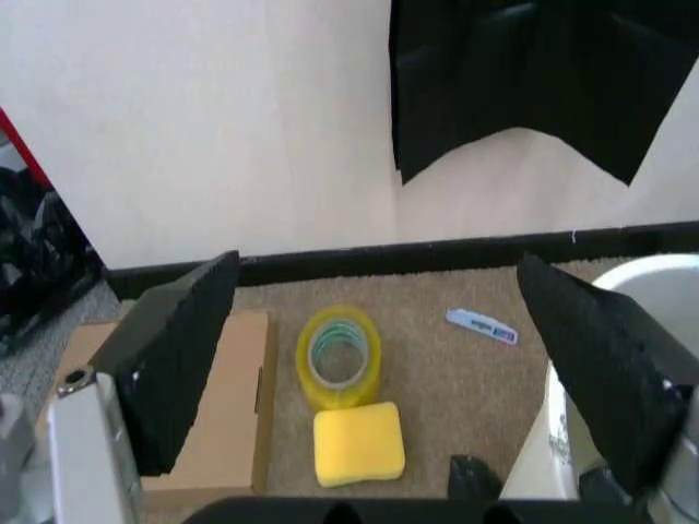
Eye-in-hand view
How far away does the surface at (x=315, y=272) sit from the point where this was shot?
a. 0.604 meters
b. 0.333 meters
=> a. 0.604 meters
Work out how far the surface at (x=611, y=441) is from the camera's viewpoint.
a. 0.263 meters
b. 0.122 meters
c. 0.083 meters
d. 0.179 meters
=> c. 0.083 meters
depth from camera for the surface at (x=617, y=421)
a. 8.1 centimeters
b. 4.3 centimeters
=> a. 8.1 centimeters
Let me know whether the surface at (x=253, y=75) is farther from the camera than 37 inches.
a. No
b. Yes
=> a. No
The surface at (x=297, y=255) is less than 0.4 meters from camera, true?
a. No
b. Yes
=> a. No
